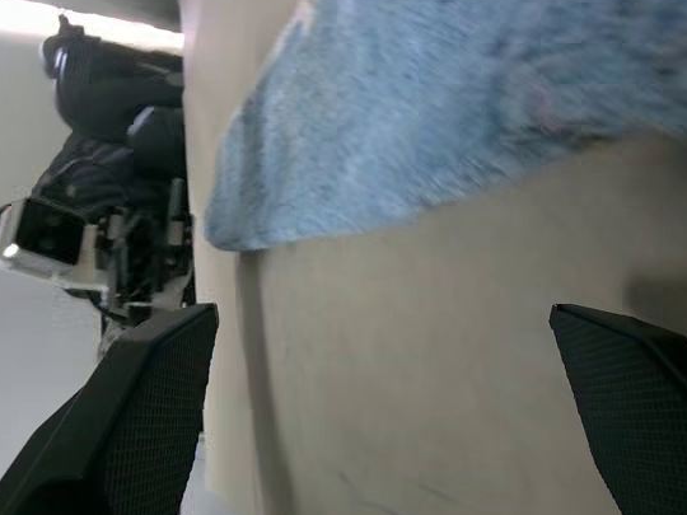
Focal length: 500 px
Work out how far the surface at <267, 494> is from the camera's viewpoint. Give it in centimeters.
31.0 centimeters
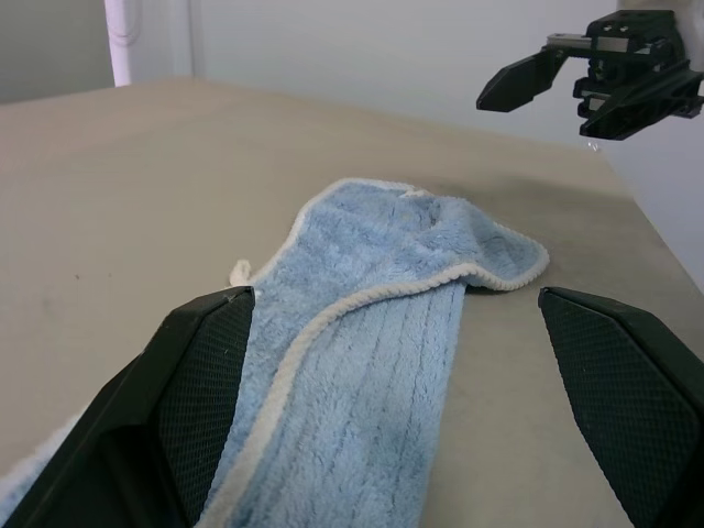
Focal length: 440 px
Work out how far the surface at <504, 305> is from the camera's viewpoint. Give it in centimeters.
25.2 centimeters
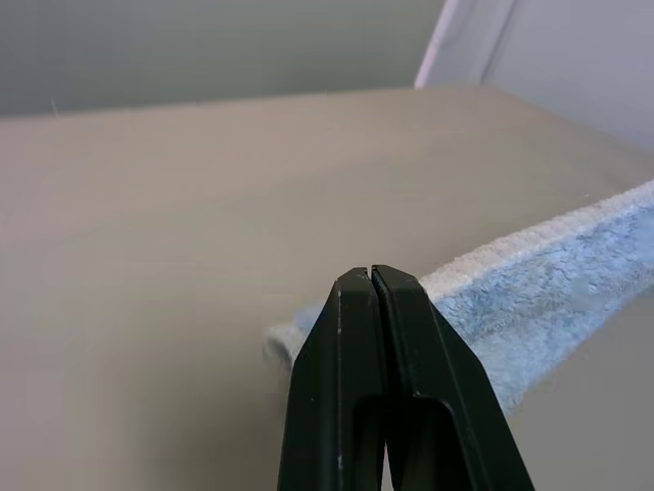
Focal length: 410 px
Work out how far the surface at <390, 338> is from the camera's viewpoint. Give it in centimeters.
6.8 centimeters
